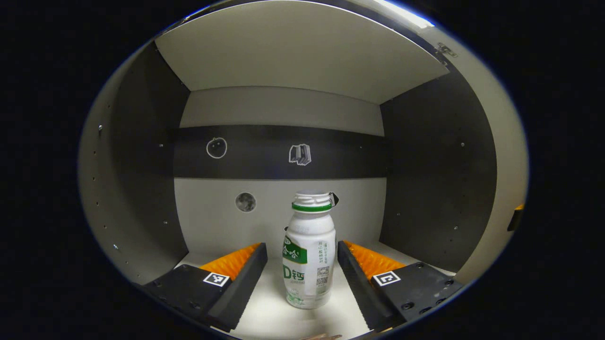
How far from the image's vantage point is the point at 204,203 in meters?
0.241

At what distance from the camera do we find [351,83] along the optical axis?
25.2 cm

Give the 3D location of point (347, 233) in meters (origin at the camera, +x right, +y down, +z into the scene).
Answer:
(0.102, 0.157, 0.303)

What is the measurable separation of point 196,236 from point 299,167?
27.8 cm

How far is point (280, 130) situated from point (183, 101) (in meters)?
0.237

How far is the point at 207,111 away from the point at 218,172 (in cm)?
14.7

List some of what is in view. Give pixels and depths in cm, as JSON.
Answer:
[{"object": "small white drink bottle", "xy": [308, 255], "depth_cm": 12.0}]

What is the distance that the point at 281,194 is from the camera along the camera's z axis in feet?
0.889

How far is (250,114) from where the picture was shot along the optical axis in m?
0.262

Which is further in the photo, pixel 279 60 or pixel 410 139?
pixel 410 139

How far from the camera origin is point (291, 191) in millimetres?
275

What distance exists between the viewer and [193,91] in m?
0.232

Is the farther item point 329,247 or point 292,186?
point 292,186

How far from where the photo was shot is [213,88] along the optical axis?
0.244m

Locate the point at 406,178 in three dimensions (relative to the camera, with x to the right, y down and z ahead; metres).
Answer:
(0.223, 0.016, 0.266)

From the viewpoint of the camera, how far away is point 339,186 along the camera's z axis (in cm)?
29.5

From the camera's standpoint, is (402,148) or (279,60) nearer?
(279,60)
